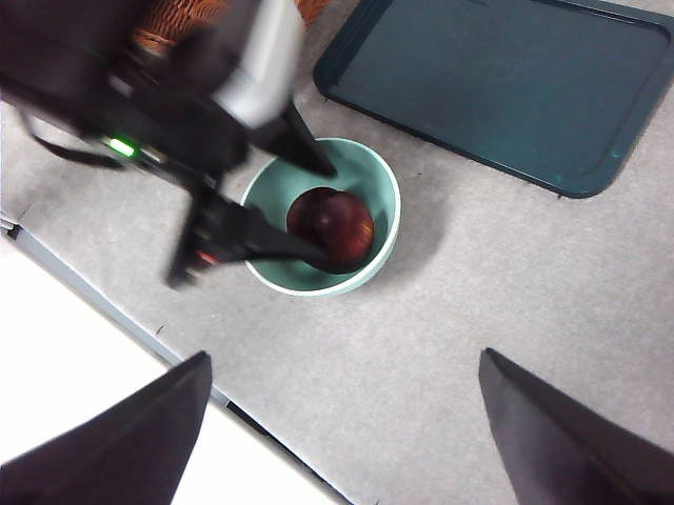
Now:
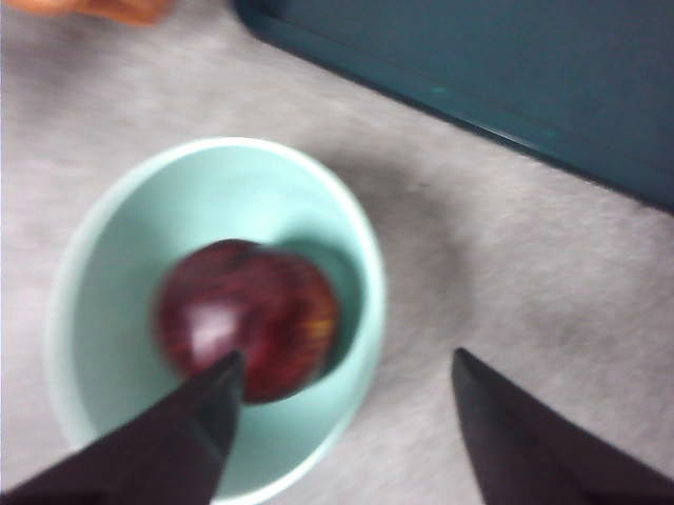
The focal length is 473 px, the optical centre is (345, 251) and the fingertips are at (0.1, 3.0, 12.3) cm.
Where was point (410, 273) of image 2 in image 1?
[412, 216]
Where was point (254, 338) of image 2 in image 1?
[338, 226]
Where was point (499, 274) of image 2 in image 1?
[458, 216]
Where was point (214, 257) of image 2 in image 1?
[316, 192]
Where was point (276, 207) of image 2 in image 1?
[339, 179]
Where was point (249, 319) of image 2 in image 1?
[335, 217]
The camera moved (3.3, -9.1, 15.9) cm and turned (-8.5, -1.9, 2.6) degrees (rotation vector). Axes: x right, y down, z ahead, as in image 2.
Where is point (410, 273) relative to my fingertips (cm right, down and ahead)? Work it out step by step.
Same point in image 1: (412, 216)
Lens distortion: small
Corrected for the turn = (412, 216) rotated by (8.5, 1.9, -2.6) degrees = (427, 140)
Parallax in y = 140 - 273 = -133 px
Pixels from centre = 140 - 251 = -111 px
Depth = (focal length * move down - pixels from centre * move ahead) / parallax = (473 * (-9.1) - (-111) * 15.9) / (-133) = (-4304.3 - (-1764.9)) / (-133) = -2539.4 / (-133) = 19.1 cm
Right of the camera = (x - centre x) * depth / focal length = (410 - 345) * 19.1 / 473 = 2.6 cm
Down from the camera = (y - centre y) * depth / focal length = (273 - 251) * 19.1 / 473 = 0.9 cm
Offset = (right, down, depth) - fingertips = (2.6, 0.9, 19.1) - (0.1, 3.0, 12.3) = (2.5, -2.1, 6.8) cm
Is that point where the fingertips would close? no
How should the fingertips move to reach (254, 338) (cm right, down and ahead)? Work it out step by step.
Same point in image 1: (338, 226)
Lens distortion: small
Corrected for the turn = (338, 226) rotated by (8.5, 1.9, -2.6) degrees = (351, 155)
Parallax in y = 155 - 338 = -183 px
Pixels from centre = 155 - 251 = -96 px
Depth = (focal length * move down - pixels from centre * move ahead) / parallax = (473 * (-9.1) - (-96) * 15.9) / (-183) = (-4304.3 - (-1526.4)) / (-183) = -2777.9 / (-183) = 15.2 cm
Right of the camera = (x - centre x) * depth / focal length = (254 - 345) * 15.2 / 473 = -2.9 cm
Down from the camera = (y - centre y) * depth / focal length = (338 - 251) * 15.2 / 473 = 2.8 cm
Offset = (right, down, depth) - fingertips = (-2.9, 2.8, 15.2) - (0.1, 3.0, 12.3) = (-3.0, -0.2, 2.9) cm
Is that point where the fingertips would close? no
